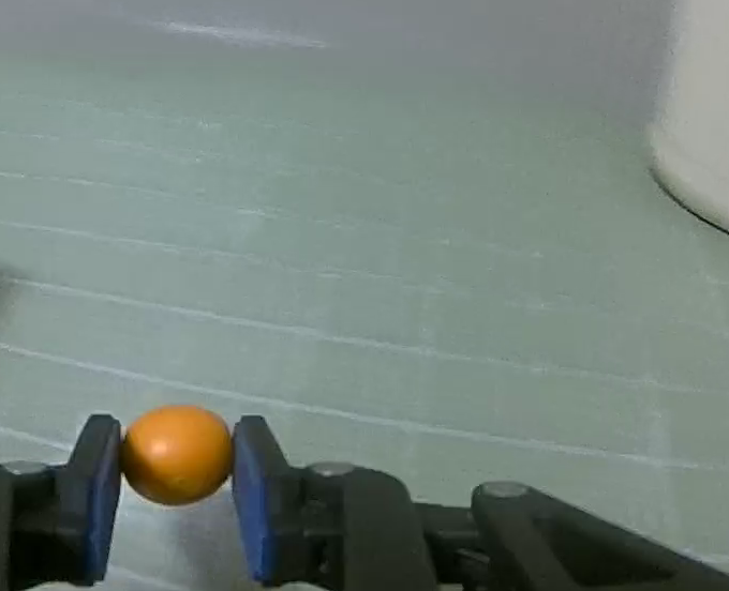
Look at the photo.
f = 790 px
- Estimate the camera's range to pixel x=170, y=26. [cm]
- 46.3 cm
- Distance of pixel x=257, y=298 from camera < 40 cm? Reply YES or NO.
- YES
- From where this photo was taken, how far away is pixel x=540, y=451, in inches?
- 8.9 in
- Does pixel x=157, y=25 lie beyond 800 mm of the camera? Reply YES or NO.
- NO
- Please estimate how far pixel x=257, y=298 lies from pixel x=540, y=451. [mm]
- 112 mm
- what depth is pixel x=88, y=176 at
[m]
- 0.341 m
